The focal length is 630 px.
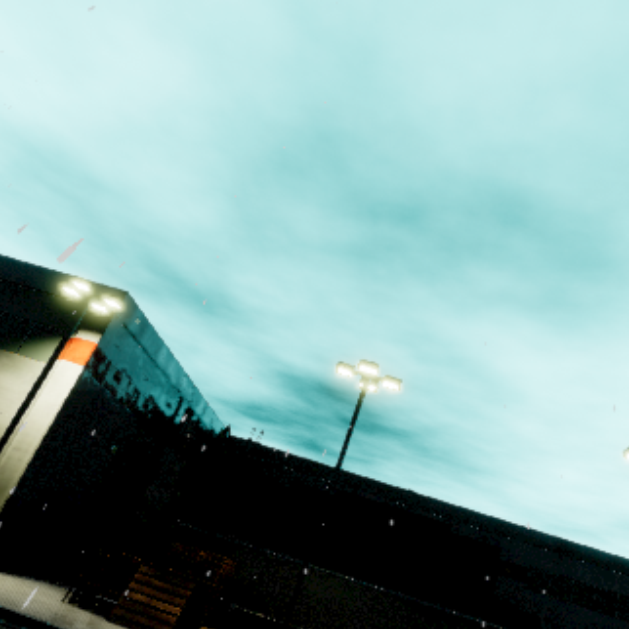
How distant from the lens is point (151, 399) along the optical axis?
33334mm

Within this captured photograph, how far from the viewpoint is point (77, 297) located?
90.0ft

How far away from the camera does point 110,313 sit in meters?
27.0

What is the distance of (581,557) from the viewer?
4105cm

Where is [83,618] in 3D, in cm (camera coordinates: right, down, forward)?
(-641, 866, 1973)

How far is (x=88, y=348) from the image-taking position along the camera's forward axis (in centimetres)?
2641

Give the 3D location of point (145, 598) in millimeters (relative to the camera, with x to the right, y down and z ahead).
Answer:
(-5071, 8891, 21332)

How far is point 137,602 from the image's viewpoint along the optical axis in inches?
853

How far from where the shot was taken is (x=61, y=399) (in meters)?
25.6

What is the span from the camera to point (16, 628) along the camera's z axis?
16004 millimetres

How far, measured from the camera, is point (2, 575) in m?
24.4

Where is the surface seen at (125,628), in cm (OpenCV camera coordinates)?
(-545, 941, 2060)
